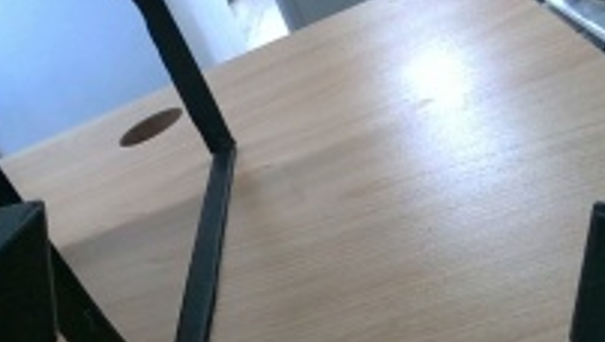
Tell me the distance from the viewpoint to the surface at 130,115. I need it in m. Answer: ~0.505m
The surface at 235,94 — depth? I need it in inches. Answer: ~17.3in
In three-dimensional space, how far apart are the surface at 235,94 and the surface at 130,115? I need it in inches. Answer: ~4.4in
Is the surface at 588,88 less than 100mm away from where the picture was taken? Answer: no
